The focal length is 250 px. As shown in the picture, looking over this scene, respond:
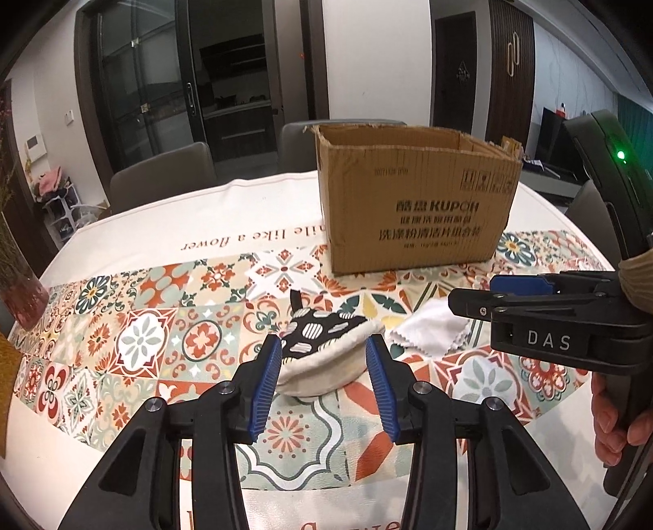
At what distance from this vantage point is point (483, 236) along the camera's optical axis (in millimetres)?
271

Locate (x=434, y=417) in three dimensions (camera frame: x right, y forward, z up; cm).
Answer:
(3.4, 6.2, -4.3)

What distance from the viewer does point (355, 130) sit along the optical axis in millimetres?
308

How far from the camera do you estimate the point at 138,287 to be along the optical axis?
31.2 cm

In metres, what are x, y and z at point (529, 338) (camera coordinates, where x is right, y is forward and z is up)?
(0.082, 0.073, -0.024)

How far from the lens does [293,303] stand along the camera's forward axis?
27.0 cm

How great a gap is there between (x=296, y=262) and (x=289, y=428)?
20.8 centimetres

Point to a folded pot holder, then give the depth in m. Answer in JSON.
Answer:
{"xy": [323, 353], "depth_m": 0.177}

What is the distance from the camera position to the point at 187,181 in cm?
57.5

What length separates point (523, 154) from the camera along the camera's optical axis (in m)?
1.756

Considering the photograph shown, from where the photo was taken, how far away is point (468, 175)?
8.44 inches

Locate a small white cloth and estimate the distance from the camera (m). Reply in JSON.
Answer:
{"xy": [433, 330], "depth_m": 0.220}

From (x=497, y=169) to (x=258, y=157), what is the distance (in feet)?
10.860

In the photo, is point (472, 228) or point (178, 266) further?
point (178, 266)

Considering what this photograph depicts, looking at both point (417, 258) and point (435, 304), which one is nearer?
point (435, 304)

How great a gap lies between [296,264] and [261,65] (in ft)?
11.642

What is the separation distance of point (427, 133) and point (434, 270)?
21.0 centimetres

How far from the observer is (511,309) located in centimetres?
8.3

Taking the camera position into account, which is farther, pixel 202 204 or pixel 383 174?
pixel 202 204
